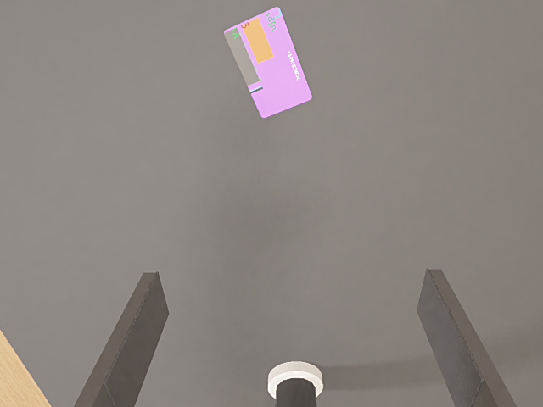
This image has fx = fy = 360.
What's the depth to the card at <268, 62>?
33.3 cm.
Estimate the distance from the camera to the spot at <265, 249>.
45.3 cm.
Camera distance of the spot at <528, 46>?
31.7 cm.
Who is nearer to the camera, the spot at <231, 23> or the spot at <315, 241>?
The spot at <231, 23>.
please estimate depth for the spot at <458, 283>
47.7 cm.
